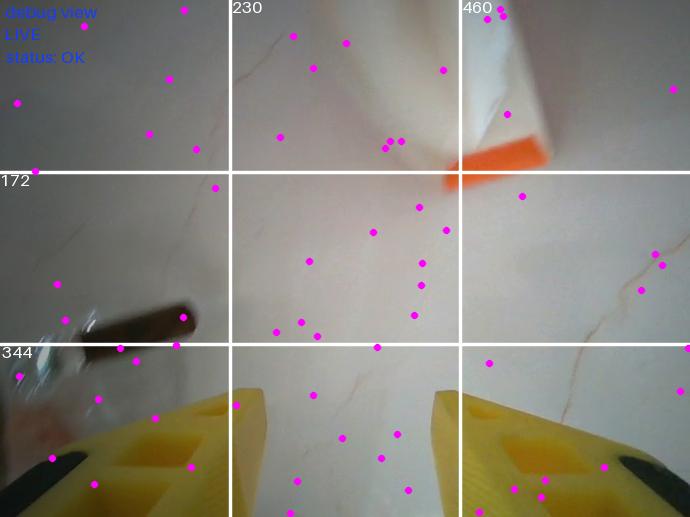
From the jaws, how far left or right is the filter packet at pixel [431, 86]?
right 4.5 centimetres

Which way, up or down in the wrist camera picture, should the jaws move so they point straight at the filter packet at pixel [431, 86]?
up

